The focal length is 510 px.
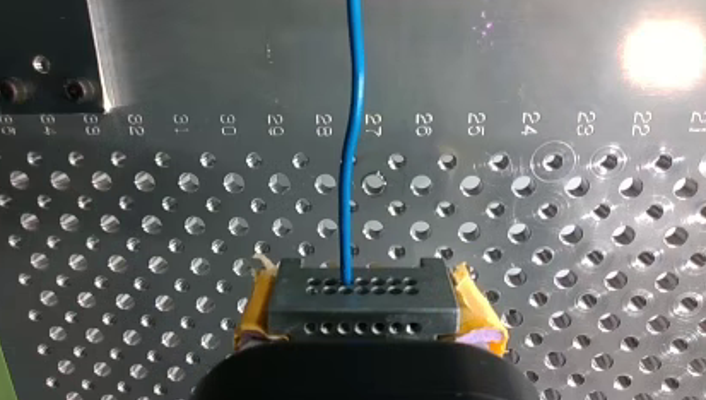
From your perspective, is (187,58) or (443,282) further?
(187,58)

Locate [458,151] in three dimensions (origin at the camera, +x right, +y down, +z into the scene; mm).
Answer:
(42, -19, 204)

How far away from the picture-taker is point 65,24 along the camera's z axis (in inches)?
8.01

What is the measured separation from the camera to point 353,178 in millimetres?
214

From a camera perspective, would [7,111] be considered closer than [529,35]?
No

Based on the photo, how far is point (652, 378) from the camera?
8.87 inches

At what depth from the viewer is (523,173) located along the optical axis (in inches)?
8.02

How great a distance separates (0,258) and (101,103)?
0.102 meters

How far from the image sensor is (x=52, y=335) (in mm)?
258

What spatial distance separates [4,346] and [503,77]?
0.275m

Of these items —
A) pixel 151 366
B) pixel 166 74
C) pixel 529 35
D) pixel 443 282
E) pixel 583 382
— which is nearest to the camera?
pixel 443 282

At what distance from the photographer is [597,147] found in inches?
7.77

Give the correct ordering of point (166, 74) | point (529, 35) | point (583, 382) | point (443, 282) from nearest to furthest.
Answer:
1. point (443, 282)
2. point (529, 35)
3. point (166, 74)
4. point (583, 382)

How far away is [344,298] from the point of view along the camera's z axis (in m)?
0.107

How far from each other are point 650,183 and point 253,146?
0.515 ft

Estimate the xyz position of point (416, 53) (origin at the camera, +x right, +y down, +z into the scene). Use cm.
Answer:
(2.4, -5.5, 19.5)

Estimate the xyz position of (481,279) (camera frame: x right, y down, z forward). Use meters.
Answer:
(0.055, 0.034, 0.220)

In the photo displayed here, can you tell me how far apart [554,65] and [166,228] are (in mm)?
174

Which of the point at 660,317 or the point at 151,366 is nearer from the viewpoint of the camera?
the point at 660,317

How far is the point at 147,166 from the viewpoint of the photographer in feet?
0.731

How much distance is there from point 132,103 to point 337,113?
8.6 centimetres

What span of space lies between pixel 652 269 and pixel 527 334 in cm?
5.7

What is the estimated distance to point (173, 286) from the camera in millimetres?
240
